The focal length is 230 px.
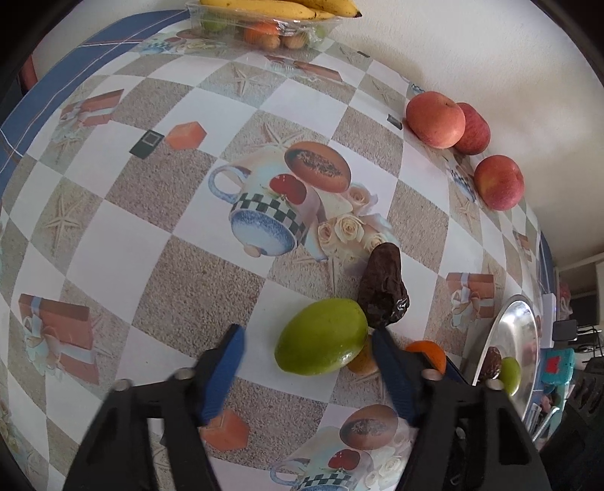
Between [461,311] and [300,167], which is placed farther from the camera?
[461,311]

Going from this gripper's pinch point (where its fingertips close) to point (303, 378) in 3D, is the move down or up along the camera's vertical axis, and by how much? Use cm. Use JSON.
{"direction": "down", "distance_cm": 3.7}

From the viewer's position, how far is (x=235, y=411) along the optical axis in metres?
0.12

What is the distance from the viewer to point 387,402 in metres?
0.15

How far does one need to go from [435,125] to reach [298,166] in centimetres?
16.7

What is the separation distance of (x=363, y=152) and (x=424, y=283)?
125mm

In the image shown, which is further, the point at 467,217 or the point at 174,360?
the point at 467,217

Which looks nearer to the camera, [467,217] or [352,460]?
[352,460]

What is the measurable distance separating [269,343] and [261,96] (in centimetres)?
20.2

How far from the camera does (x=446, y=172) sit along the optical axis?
0.22m

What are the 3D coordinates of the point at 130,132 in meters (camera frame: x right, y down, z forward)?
(-0.142, -0.108, 0.124)

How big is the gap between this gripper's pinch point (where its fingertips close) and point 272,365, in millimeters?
32

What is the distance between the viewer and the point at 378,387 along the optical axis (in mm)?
150

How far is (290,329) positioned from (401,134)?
0.23 meters

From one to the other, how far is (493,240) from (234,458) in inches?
13.80

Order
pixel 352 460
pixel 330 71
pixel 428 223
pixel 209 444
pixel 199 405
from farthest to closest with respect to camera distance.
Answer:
pixel 330 71 > pixel 428 223 > pixel 352 460 > pixel 209 444 > pixel 199 405

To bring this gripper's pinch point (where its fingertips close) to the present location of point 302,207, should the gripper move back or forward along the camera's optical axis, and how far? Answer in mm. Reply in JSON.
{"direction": "forward", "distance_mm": 27}

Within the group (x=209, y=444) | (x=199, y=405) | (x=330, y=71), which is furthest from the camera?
(x=330, y=71)

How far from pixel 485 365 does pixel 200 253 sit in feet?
0.88

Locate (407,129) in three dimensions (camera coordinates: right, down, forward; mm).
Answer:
(121, -161, 220)

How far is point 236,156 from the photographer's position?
149mm

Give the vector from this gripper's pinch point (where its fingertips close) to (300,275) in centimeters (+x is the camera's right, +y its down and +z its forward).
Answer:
(-0.3, -2.8, 1.8)

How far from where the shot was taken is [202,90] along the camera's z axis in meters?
0.15

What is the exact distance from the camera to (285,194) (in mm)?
156

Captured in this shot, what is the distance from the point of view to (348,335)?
0.11 m

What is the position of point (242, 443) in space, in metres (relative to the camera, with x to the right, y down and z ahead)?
(-0.040, 0.114, 0.112)

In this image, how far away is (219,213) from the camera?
140mm
